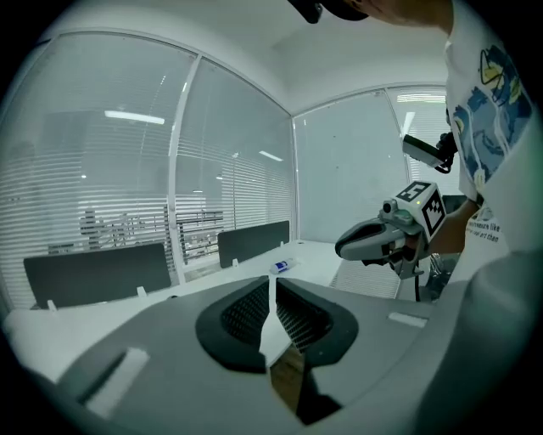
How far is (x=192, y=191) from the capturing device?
658 millimetres

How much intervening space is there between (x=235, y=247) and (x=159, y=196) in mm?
546

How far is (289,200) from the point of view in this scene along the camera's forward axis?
55.75 inches

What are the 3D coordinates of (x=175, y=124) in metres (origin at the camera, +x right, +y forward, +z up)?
(-0.544, 0.529, 0.514)

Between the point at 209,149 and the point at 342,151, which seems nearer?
the point at 209,149

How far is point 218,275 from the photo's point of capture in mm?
693

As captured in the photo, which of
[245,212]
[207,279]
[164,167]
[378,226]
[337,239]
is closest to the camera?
[378,226]

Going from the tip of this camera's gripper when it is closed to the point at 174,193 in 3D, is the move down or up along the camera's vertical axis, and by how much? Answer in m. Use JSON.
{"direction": "up", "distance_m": 0.168}

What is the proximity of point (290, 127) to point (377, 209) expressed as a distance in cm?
138.1

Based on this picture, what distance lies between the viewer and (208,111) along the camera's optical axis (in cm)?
67.9

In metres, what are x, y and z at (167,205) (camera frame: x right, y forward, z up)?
(-0.531, 0.548, 0.053)

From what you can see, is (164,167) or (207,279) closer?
(164,167)

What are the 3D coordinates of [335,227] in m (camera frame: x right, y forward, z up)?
(0.658, 1.237, -0.122)

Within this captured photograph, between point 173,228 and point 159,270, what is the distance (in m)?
0.223

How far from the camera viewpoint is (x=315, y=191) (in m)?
1.359

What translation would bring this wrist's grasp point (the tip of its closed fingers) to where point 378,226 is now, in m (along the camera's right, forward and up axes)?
(0.172, 0.069, 0.035)

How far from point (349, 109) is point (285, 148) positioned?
841 millimetres

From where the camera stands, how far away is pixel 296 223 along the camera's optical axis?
4.946 ft

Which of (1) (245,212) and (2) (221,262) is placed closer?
(2) (221,262)

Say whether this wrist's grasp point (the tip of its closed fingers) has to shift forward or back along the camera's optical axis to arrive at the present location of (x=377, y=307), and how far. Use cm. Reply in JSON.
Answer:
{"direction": "back", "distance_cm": 6.6}

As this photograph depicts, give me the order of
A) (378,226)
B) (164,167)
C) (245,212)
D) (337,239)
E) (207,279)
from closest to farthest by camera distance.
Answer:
(378,226), (164,167), (207,279), (245,212), (337,239)

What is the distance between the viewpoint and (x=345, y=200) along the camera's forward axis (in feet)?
3.785

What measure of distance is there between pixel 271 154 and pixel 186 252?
1094 mm

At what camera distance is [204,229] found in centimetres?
71.5

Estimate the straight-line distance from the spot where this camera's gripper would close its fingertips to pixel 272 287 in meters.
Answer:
0.582

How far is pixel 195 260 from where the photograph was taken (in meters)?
0.657

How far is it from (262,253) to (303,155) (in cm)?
118.6
